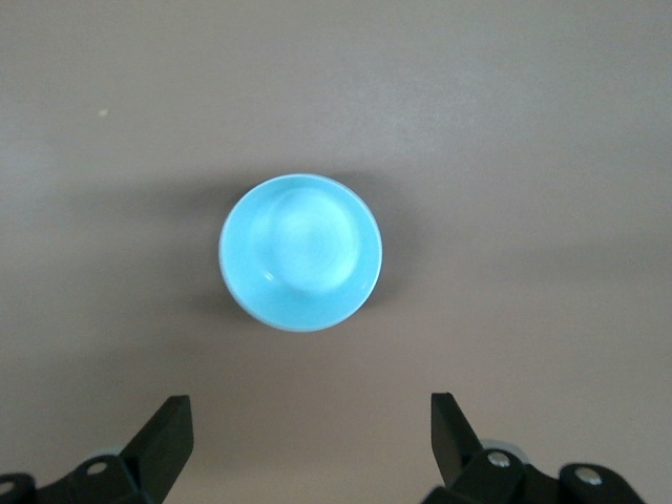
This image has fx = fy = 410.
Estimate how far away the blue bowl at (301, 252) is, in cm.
31.5
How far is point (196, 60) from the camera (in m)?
0.313
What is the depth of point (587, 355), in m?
0.376
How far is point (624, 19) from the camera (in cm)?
31.2
